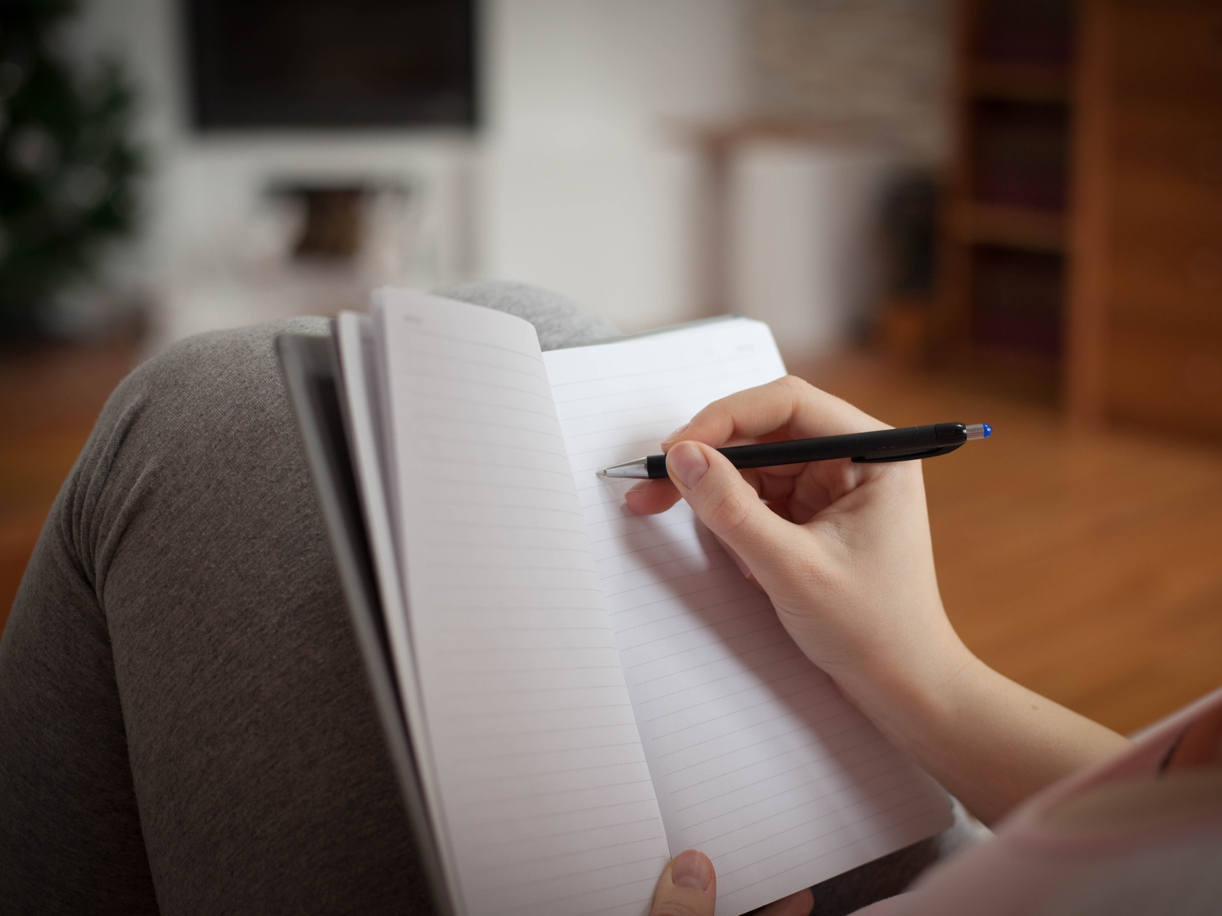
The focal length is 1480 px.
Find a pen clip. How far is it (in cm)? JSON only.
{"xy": [905, 456], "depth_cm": 49.7}
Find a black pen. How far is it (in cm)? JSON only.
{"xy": [829, 448], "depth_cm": 48.9}
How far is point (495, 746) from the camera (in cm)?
38.8
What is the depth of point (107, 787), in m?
0.47
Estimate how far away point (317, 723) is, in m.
0.43
